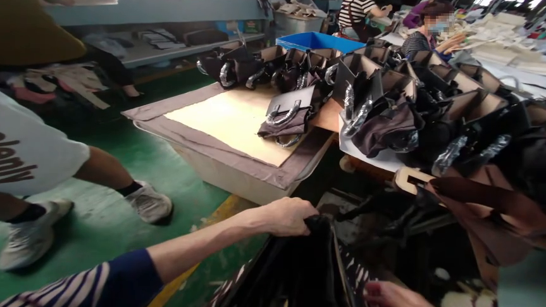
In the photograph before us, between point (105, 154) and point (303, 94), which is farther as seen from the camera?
point (105, 154)

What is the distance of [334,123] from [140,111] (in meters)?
0.622

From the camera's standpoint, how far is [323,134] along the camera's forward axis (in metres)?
0.627

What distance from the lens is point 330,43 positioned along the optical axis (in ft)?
4.423

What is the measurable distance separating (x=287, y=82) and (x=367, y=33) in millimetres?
1984

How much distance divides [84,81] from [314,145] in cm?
130.8

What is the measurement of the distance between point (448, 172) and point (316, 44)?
61.68 inches

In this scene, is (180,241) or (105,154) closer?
(180,241)

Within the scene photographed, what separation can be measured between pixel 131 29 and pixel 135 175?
1.784m

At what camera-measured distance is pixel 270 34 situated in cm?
243.0

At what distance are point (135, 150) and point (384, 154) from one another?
5.023 ft

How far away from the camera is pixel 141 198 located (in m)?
1.040

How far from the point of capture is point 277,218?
286 millimetres

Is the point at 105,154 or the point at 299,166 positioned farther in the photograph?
the point at 105,154

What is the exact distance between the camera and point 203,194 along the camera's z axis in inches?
45.70

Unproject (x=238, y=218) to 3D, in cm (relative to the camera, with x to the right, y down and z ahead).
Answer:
(-4.1, 10.6, 29.1)

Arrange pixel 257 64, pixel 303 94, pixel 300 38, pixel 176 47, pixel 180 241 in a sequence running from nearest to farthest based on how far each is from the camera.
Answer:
pixel 180 241 < pixel 303 94 < pixel 257 64 < pixel 300 38 < pixel 176 47

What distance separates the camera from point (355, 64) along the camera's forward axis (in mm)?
513

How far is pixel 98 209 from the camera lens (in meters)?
1.115

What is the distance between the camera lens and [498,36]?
1.327 meters

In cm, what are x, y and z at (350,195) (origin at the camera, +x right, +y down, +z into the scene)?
(42.6, 30.1, 109.1)

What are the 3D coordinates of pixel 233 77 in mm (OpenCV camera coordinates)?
(-163, -406, 772)

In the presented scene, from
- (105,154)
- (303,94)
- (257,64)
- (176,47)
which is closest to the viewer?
(303,94)
